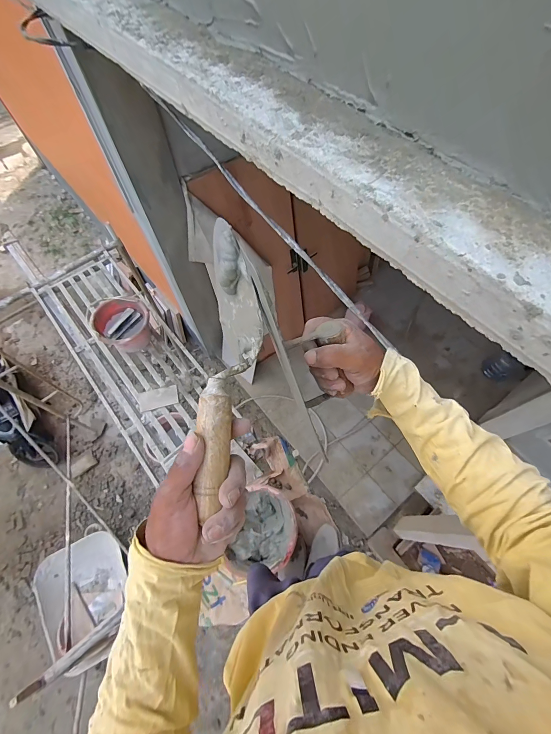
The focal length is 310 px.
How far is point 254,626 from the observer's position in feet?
1.424

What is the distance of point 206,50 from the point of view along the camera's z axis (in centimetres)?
55.9

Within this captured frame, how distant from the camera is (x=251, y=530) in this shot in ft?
3.755

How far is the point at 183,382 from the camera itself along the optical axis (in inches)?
62.36

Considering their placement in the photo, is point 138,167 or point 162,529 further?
point 138,167

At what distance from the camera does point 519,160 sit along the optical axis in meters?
0.362

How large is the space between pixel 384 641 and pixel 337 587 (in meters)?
0.147

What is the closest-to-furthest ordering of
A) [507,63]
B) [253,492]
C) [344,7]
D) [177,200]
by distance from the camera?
[507,63], [344,7], [253,492], [177,200]

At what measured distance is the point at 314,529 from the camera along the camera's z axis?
48.23 inches

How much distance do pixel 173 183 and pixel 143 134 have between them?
272mm

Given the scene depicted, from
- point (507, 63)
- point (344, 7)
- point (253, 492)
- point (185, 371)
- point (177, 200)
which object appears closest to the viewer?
point (507, 63)

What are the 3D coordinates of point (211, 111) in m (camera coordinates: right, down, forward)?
(-0.108, -0.432, 0.529)

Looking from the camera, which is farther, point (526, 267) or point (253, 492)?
point (253, 492)

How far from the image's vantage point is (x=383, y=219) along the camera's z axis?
390mm

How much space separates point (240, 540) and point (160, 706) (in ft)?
3.016

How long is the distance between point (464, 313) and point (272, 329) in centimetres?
255.0

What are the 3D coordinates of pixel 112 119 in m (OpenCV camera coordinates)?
(-0.762, -1.160, 1.468)

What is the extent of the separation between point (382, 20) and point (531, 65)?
19.0cm

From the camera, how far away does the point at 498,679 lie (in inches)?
7.28

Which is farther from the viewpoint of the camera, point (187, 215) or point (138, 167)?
point (187, 215)

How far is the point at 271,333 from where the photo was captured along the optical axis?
2.917 meters

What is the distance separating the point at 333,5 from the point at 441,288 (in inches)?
15.88

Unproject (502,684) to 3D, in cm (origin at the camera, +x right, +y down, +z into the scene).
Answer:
(13.2, 18.4, 18.2)
